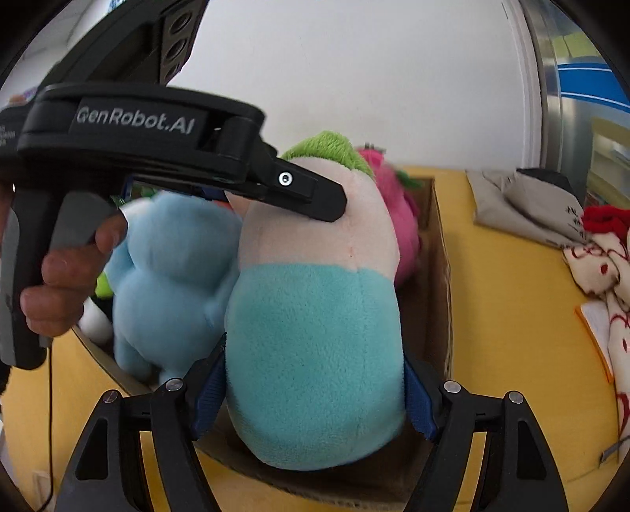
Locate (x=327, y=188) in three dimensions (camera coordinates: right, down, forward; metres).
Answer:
(0.005, -0.033, 0.093)

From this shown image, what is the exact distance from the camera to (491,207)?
34.5cm

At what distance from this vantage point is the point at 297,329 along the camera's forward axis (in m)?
0.085

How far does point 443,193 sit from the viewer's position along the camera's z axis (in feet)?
1.675

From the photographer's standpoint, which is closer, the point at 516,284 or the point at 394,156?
the point at 516,284

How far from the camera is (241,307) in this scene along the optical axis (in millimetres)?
94

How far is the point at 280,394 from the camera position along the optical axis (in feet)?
0.262

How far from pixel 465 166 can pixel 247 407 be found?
83.4 cm

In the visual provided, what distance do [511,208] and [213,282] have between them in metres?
0.492

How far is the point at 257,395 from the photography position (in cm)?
8.2

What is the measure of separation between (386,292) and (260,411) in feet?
0.228

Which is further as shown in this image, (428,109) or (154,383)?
(428,109)

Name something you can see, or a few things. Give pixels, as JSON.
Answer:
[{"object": "brown cardboard box", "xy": [437, 236]}]

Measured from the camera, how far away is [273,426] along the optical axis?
0.256 feet

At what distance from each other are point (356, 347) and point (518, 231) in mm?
427

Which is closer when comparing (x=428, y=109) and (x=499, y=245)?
(x=499, y=245)

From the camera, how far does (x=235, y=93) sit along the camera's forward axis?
0.711 meters

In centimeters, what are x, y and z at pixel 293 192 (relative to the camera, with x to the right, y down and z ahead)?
(-0.7, -2.8, 8.4)
